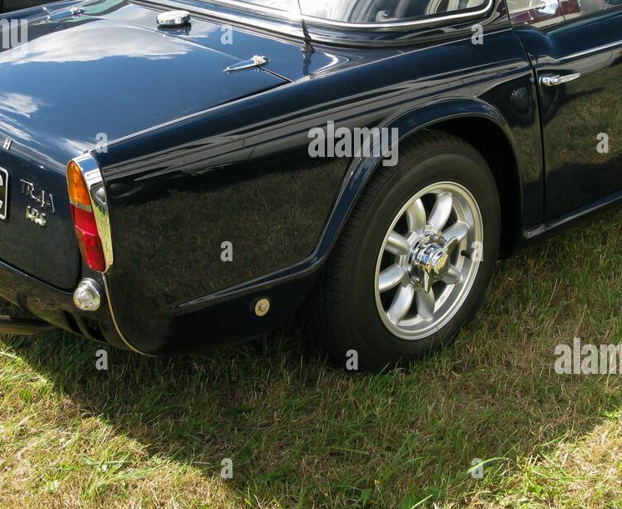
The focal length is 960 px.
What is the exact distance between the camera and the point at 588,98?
136 inches

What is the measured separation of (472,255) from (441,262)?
0.22 meters

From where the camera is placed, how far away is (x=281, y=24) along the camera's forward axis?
315 cm

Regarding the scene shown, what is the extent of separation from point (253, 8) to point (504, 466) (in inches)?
67.4

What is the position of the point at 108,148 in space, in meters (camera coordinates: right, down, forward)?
(-0.51, -0.27, 2.40)

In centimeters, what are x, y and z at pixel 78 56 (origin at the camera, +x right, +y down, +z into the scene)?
(-73, -62, 301)

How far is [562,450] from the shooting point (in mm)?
2934

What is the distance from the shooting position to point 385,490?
9.10 feet

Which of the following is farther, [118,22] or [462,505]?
[118,22]

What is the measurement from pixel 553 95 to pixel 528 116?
0.15 m

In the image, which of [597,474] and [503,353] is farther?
[503,353]

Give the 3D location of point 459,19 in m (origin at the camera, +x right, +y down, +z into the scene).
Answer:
(0.51, -0.80, 3.19)

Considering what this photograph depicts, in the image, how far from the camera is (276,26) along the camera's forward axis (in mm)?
3148

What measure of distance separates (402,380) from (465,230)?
21.8 inches

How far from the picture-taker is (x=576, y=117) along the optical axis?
11.2ft

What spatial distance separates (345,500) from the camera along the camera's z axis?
108 inches

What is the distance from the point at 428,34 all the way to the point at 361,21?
233 mm

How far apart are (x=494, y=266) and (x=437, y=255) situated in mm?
394

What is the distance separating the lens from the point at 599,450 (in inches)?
116

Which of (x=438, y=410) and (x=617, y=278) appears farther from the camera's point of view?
(x=617, y=278)

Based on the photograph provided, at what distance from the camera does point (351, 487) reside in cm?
277
